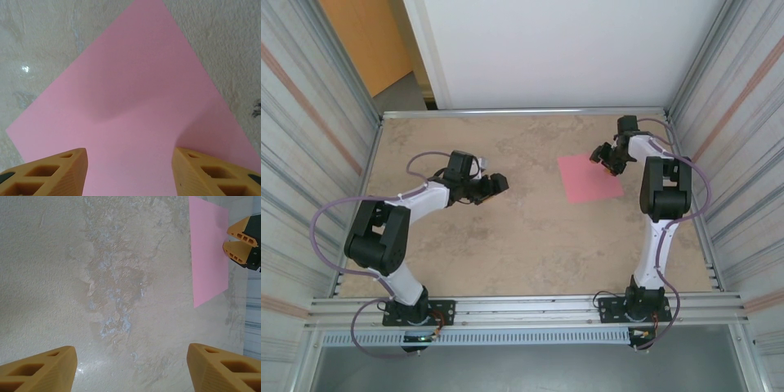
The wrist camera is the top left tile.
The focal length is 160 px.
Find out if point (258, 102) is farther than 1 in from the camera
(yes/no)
Yes
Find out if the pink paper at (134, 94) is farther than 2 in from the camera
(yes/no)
Yes
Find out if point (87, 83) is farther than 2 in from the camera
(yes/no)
Yes
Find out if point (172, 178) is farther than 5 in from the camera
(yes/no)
No
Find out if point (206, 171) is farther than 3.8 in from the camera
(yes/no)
No
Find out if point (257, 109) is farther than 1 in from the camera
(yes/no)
Yes
